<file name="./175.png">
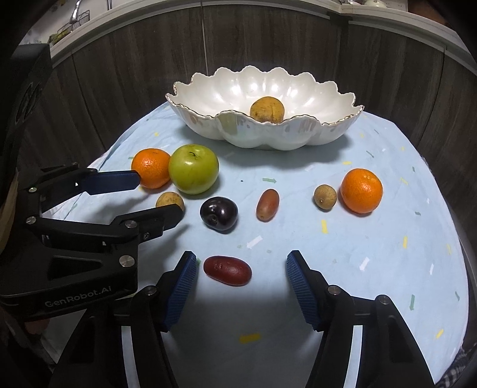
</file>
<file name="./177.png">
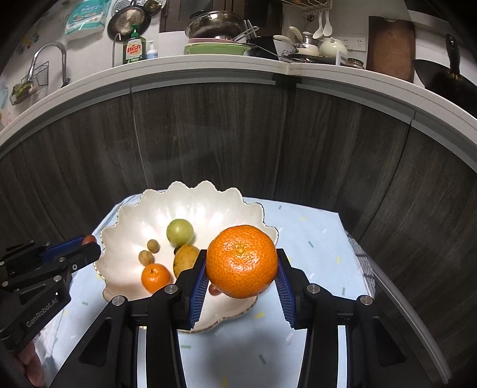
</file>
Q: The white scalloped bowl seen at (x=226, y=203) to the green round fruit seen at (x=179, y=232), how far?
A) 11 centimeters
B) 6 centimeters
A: A
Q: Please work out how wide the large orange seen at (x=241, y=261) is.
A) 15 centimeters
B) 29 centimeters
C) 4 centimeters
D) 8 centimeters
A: C
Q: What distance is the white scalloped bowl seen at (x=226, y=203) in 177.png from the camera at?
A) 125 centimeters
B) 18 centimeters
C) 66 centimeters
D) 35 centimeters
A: D
